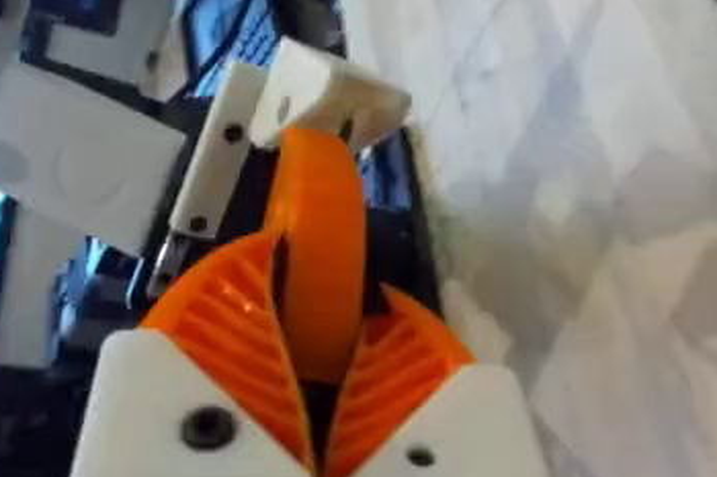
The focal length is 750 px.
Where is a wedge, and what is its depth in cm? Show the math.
Position in the image: (318, 256)
Endpoints: (275, 255), (365, 255)
Span in the image = 365 - 275 = 90 px
Real span: about 2.2 cm
Depth = focal length * real span / span in the image = 750 * 2.2 / 90 = 18.3 cm
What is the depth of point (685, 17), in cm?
32.7
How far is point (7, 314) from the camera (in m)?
3.388
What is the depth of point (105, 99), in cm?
31.4
